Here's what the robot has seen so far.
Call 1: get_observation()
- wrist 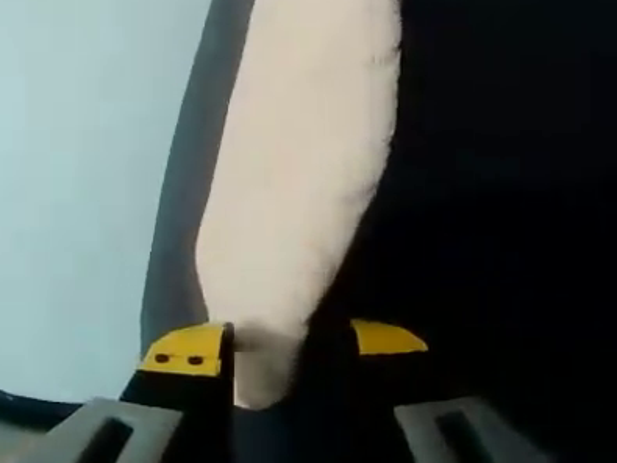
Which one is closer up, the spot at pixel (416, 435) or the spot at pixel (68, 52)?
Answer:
The spot at pixel (416, 435).
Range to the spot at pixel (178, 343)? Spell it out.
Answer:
Four inches.
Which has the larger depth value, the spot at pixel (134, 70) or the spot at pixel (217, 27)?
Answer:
The spot at pixel (134, 70).
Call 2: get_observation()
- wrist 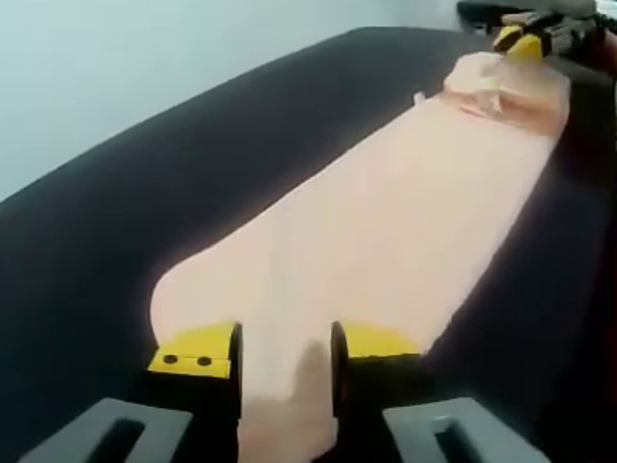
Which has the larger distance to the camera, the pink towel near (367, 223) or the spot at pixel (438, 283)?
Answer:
The pink towel near (367, 223).
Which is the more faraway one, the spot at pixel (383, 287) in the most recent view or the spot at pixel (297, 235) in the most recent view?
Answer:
The spot at pixel (297, 235) in the most recent view.
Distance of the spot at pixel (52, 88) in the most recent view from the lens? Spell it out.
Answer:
Sixteen inches.
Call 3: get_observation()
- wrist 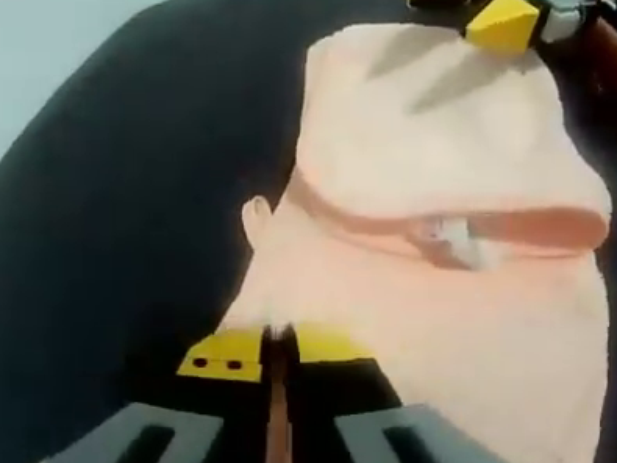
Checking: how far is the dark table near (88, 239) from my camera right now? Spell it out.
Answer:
Eight inches.
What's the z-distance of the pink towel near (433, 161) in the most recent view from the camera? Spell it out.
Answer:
Six inches.
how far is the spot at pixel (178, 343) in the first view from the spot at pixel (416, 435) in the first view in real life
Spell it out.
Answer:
Three inches.
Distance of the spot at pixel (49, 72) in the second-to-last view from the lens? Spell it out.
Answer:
Sixteen inches.
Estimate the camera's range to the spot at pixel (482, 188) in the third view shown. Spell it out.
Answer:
Five inches.
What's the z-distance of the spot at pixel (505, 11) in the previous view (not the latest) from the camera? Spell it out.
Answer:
Thirty-eight inches.
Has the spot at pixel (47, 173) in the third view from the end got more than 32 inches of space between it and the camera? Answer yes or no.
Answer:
No.
